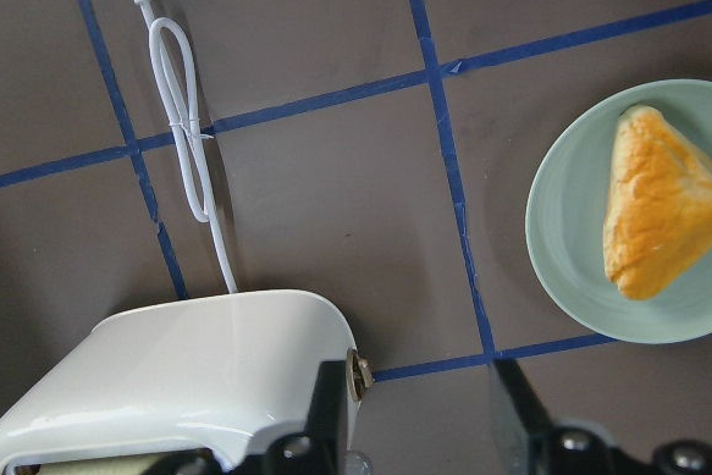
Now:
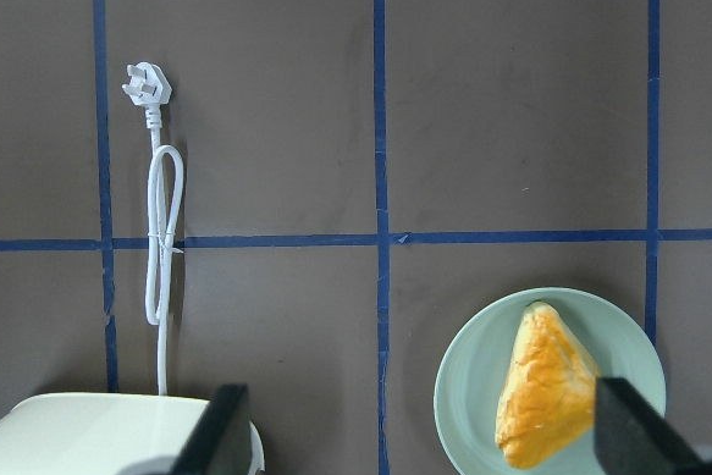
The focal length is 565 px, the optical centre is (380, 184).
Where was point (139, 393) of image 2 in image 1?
[210, 295]
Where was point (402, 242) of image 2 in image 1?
[456, 72]
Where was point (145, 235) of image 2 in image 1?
[168, 126]
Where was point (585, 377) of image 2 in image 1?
[706, 181]
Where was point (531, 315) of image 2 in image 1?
[628, 123]
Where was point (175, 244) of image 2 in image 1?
[202, 131]
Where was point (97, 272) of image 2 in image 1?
[132, 181]
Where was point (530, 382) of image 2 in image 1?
[639, 200]
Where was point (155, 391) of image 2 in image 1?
[226, 290]
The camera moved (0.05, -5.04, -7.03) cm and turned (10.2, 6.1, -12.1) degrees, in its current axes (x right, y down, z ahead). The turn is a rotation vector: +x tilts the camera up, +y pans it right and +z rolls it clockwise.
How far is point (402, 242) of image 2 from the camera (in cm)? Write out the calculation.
Match in image 1: (456, 72)
Lens distortion: small
Without the rotation = (456, 72) rotated by (-10.2, -6.1, 12.1) degrees = (406, 186)
Disparity in y = 186 - 242 = -56 px
Pixels from centre = 186 - 184 = 2 px
Depth = (focal length * move down - pixels from centre * move ahead) / disparity = (565 * (-5.04) - 2 * (-7.03)) / (-56) = (-2847.6 - (-14.06)) / (-56) = -2833.54 / (-56) = 50.6 cm
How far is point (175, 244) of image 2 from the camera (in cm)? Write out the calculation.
Match in image 1: (202, 131)
Lens distortion: small
Without the rotation = (202, 131) rotated by (-10.2, -6.1, 12.1) degrees = (140, 187)
Disparity in y = 187 - 244 = -57 px
Pixels from centre = 187 - 184 = 3 px
Depth = (focal length * move down - pixels from centre * move ahead) / disparity = (565 * (-5.04) - 3 * (-7.03)) / (-57) = (-2847.6 - (-21.09)) / (-57) = -2826.51 / (-57) = 49.6 cm
